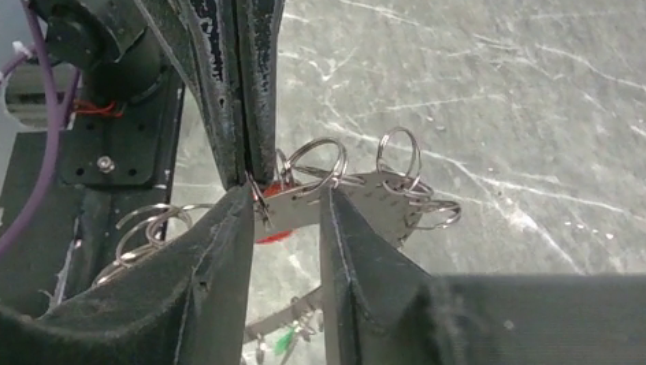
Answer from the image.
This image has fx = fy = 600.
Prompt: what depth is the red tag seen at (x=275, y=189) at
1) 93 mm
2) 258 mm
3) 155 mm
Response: 3

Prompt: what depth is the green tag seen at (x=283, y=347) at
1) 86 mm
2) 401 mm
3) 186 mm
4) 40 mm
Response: 2

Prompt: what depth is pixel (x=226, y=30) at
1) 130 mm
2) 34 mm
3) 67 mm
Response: 1

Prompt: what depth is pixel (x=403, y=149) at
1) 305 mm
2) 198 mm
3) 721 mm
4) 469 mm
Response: 4

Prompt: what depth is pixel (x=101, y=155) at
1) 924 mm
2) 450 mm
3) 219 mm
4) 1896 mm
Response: 2

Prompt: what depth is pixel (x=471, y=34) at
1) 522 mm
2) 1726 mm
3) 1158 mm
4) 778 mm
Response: 1

